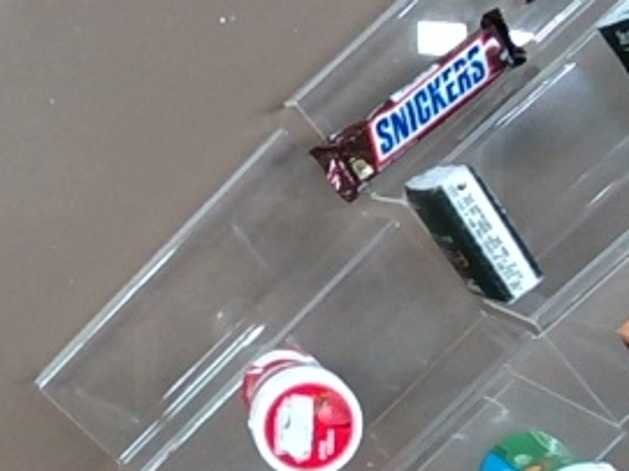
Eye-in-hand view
### Can you tell me whether the point at [353, 154] or the point at [337, 207] is closer to the camera?
It looks like the point at [353, 154] is nearer.

### does the point at [314, 293] exceed 140cm in distance from the camera
Answer yes or no.
No.

### Judging from the image, how far is the point at [314, 293] from the point at [42, 421] (centimetres)?
About 19.5cm, straight-line.

### Would the point at [200, 288] be more than 120cm from the camera in this shot? Answer yes or no.
No.

### Checking: how far is the point at [414, 128] from my camera right now (centimetres)?
Estimated at 52.5cm.

### How far from the point at [414, 128] is the point at [353, 154] (centimetres)?
I'd say 3.5cm.

### depth of the point at [42, 421]
Use centimetres.
The camera is 57.5cm from the point at [42, 421].

